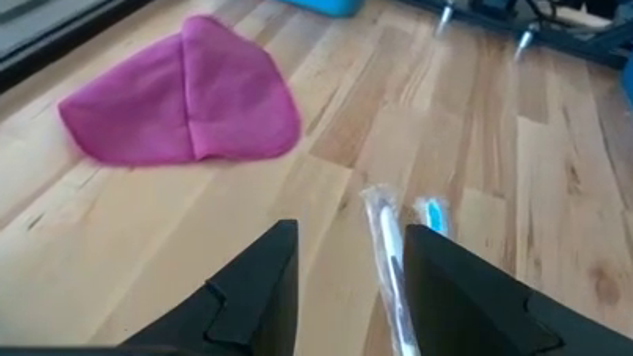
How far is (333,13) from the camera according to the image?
1.982ft

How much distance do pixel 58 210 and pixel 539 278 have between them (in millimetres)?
324

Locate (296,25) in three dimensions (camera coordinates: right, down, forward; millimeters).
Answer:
(-24, -174, 575)

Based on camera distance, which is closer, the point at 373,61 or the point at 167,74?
the point at 167,74

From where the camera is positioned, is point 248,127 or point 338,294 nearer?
point 338,294

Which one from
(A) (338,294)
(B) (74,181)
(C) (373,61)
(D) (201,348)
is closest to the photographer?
(D) (201,348)

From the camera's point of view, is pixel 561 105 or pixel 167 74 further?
pixel 561 105

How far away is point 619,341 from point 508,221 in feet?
1.156

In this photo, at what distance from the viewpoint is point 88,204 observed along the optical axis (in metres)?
0.326

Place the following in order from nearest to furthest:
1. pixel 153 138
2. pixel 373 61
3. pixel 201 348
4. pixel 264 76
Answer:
pixel 201 348
pixel 153 138
pixel 264 76
pixel 373 61

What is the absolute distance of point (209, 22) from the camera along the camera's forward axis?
48.9 cm

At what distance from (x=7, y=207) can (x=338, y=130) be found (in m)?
0.255

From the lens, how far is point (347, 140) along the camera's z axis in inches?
17.04

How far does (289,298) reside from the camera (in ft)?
0.282

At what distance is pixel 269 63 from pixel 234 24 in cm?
8.8

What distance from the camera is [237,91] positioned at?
44.2 cm

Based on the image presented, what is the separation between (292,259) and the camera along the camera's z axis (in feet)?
0.293

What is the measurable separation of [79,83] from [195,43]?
10.5 cm

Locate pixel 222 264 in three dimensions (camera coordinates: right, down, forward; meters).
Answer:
(-0.058, 0.053, 0.313)

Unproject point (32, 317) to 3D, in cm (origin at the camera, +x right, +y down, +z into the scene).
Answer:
(-14.9, 7.3, 26.3)

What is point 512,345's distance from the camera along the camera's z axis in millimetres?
63

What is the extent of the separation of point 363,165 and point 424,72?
189mm

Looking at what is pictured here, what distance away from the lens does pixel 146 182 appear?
351 millimetres
